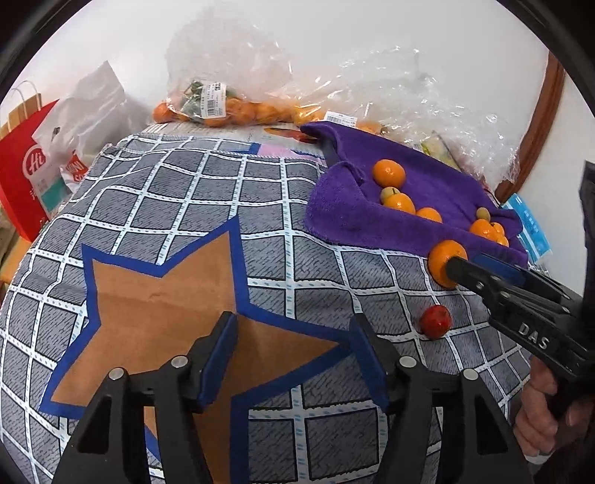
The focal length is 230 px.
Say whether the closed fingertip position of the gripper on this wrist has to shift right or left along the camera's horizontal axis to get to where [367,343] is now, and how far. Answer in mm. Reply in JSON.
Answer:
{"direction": "right", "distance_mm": 31}

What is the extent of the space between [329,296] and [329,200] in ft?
0.228

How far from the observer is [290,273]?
0.460 feet

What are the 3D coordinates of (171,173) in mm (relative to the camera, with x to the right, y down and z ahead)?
(-116, -80, 183)

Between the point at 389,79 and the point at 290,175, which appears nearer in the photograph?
the point at 290,175

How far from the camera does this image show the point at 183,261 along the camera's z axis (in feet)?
0.437

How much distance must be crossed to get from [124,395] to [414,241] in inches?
8.43

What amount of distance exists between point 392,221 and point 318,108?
0.291 meters

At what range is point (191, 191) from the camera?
182 millimetres

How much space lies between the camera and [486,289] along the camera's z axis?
0.110m

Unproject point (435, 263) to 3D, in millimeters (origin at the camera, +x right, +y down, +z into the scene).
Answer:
(122, 4, 170)

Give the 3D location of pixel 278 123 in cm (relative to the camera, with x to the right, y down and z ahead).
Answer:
(-2.6, -23.6, 34.9)

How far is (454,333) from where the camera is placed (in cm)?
14.4

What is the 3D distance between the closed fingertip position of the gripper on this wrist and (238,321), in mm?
32

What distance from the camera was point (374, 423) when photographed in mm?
89

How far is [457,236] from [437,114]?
32.8 cm

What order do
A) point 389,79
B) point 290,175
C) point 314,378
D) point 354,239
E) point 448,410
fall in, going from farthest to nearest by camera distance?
point 389,79 → point 290,175 → point 354,239 → point 314,378 → point 448,410

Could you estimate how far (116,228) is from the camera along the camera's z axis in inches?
5.37

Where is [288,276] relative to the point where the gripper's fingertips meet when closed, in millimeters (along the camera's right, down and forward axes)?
(-3, -24, 8)

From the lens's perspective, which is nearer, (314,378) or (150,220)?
(314,378)

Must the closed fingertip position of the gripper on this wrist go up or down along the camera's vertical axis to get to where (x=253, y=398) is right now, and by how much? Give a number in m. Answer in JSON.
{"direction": "down", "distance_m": 0.032}

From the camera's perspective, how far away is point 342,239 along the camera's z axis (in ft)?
0.565

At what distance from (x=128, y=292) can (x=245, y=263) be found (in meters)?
0.077

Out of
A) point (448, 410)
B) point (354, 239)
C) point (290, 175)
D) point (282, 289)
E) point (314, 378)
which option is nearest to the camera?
point (448, 410)

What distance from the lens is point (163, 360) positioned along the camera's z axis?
93 millimetres

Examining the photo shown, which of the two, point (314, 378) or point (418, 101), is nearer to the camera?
point (314, 378)

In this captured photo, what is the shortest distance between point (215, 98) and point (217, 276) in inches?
10.34
